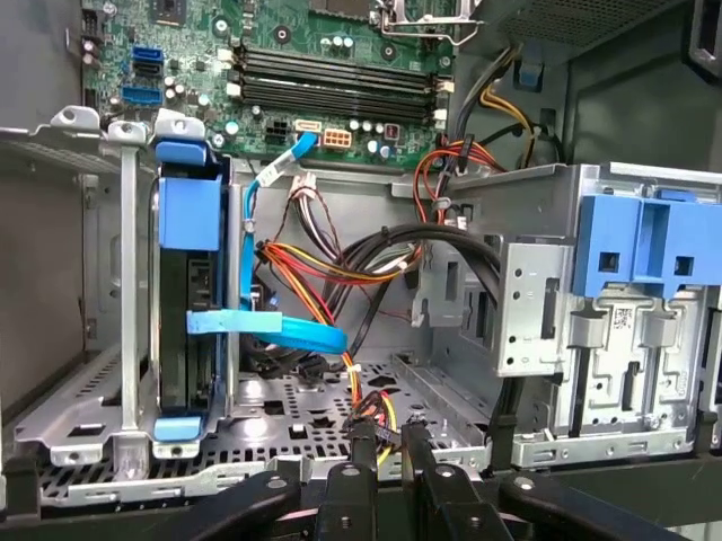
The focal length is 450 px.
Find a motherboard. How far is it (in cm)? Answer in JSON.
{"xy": [269, 72], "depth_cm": 29.4}
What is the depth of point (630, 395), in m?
0.22
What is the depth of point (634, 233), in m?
0.20
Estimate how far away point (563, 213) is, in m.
0.21
